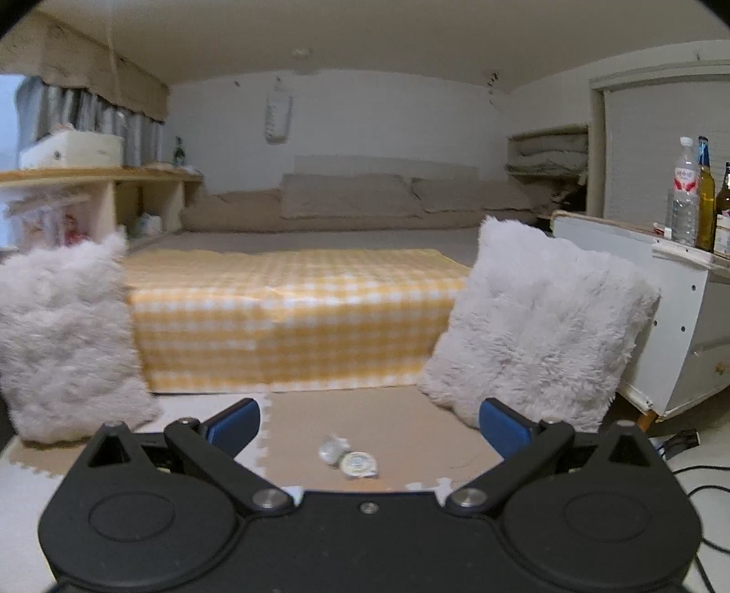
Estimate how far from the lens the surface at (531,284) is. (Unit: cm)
49.5 centimeters
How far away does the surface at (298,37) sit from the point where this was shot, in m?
1.220 meters
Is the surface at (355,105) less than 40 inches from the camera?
no
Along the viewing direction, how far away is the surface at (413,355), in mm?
716 millimeters
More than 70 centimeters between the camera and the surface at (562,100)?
yes
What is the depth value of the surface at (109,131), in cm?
106.4 centimeters
